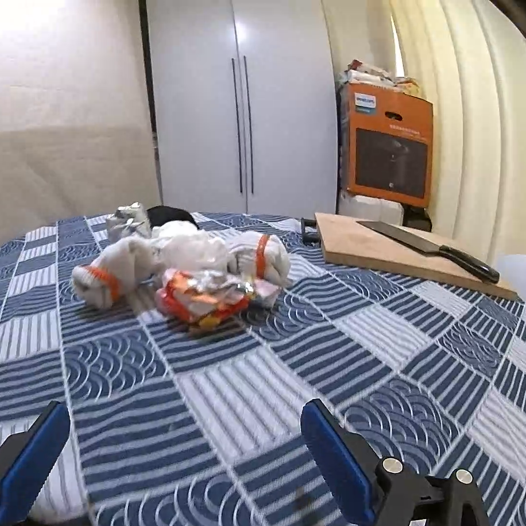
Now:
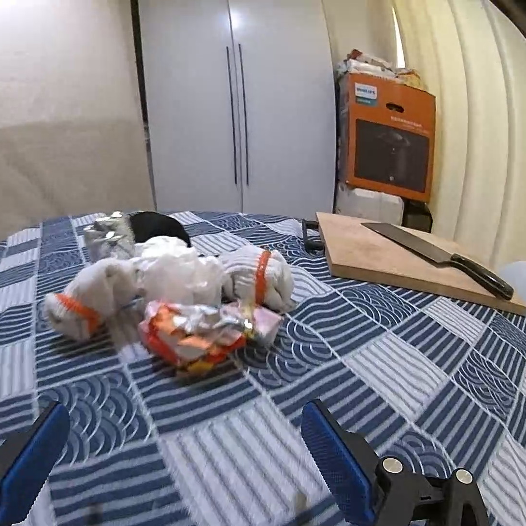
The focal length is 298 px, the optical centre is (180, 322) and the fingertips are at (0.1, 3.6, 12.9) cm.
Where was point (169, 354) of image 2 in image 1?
[183, 312]
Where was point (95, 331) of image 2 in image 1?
[116, 300]
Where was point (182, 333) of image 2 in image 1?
[194, 292]
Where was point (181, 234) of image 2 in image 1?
[192, 221]
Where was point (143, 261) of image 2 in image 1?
[160, 240]
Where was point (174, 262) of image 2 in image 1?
[187, 240]
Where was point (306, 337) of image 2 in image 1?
[301, 305]
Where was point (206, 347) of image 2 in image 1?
[215, 302]
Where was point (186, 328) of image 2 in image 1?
[198, 288]
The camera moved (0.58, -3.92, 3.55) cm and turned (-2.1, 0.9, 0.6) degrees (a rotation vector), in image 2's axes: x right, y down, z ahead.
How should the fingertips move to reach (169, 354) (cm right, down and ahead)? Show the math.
Match in image 1: (183, 312)
Lens distortion: small
With the camera's turn undone = (183, 312) rotated by (2.1, -0.9, -0.6) degrees = (178, 301)
Disparity in y = 301 − 354 = -53 px
Pixels from centre = 301 − 322 = -21 px
Depth = (focal length × move down − pixels from centre × move ahead) ÷ disparity = (298 × (-3.92) − (-21) × 3.55) ÷ (-53) = (-1168.16 − (-74.55)) ÷ (-53) = -1093.61 ÷ (-53) = 20.6 cm
Right of the camera = (x − centre x) × depth ÷ focal length = (169 − 180) × 20.6 ÷ 298 = -0.8 cm
Down from the camera = (y − centre y) × depth ÷ focal length = (354 − 322) × 20.6 ÷ 298 = 2.2 cm
Offset = (right, down, depth) − fingertips = (-0.8, 2.2, 20.6) − (0.1, 3.6, 12.9) = (-0.9, -1.4, 7.7) cm
Between the fingers? no
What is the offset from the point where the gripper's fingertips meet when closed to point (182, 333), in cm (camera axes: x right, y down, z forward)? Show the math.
Match in image 1: (194, 292)
Lens distortion: small
With the camera's turn undone = (194, 292) rotated by (2.1, -0.9, -0.6) degrees = (189, 281)
Disparity in y = 281 − 333 = -52 px
Pixels from centre = 281 − 322 = -41 px
Depth = (focal length × move down − pixels from centre × move ahead) ÷ disparity = (298 × (-3.92) − (-41) × 3.55) ÷ (-52) = (-1168.16 − (-145.55)) ÷ (-52) = -1022.61 ÷ (-52) = 19.7 cm
Right of the camera = (x − centre x) × depth ÷ focal length = (182 − 180) × 19.7 ÷ 298 = 0.1 cm
Down from the camera = (y − centre y) × depth ÷ focal length = (333 − 322) × 19.7 ÷ 298 = 0.7 cm
Offset = (right, down, depth) − fingertips = (0.1, 0.7, 19.7) − (0.1, 3.6, 12.9) = (0.0, -2.9, 6.8) cm
Between the fingers? no
